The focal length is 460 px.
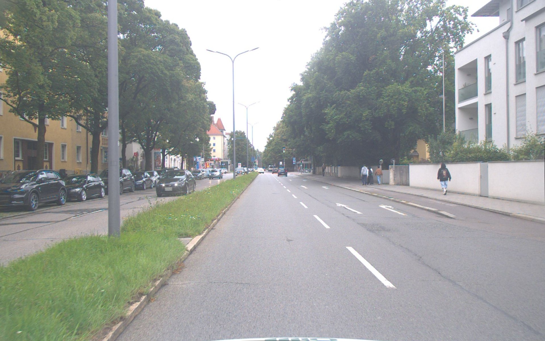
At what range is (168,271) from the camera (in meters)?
6.09

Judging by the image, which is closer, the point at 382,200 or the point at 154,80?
the point at 382,200

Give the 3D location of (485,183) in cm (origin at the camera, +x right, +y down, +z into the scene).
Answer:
(1019, 73, 2239)

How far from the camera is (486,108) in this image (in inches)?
1151

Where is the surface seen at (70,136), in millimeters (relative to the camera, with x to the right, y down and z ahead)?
(-20650, -2998, 45847)

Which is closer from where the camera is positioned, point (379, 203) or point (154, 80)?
point (379, 203)

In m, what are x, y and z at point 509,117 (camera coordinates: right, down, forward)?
(13.36, -2.73, 26.27)

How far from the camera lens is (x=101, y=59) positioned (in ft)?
91.5

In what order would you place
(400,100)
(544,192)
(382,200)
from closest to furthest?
1. (544,192)
2. (382,200)
3. (400,100)

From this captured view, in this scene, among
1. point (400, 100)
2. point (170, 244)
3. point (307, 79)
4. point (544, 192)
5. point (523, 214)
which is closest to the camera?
point (170, 244)

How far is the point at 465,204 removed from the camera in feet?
63.3

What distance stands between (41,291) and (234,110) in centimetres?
3231

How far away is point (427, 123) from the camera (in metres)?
41.8

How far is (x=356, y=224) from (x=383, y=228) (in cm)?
110

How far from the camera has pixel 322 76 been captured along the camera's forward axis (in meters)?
54.2

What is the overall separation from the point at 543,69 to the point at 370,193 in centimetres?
1147

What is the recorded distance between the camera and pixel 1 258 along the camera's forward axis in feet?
26.8

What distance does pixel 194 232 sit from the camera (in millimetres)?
9653

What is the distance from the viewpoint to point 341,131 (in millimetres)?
42799

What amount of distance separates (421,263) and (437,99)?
35.7 m

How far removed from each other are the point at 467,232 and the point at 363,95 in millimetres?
31697

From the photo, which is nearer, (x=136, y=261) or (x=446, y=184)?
(x=136, y=261)

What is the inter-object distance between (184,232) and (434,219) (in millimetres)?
8512
